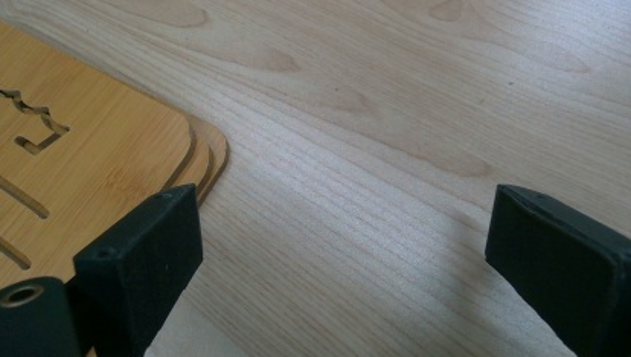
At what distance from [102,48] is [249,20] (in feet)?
0.222

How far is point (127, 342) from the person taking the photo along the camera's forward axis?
6.0 centimetres

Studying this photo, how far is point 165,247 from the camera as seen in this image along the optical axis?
71mm

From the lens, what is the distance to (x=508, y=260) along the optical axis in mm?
81

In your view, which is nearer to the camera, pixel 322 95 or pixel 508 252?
pixel 508 252

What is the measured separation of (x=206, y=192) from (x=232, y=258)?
25 millimetres

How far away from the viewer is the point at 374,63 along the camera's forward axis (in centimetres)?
13.3

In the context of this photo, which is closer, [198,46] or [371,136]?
[371,136]

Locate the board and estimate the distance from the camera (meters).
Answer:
(86, 171), 0.119 meters

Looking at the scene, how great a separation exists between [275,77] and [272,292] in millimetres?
83

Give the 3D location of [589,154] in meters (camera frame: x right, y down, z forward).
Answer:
(0.094, -0.008, 0.113)

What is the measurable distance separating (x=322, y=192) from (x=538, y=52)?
0.101 m

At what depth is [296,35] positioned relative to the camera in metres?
0.141

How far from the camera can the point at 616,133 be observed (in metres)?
0.114

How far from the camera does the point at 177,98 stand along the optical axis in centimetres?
13.6

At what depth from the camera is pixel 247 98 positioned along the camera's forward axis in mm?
133

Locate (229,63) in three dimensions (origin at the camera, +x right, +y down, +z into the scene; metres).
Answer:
(-0.036, -0.049, 0.139)

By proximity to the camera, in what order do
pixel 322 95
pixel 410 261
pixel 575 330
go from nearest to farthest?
1. pixel 575 330
2. pixel 410 261
3. pixel 322 95
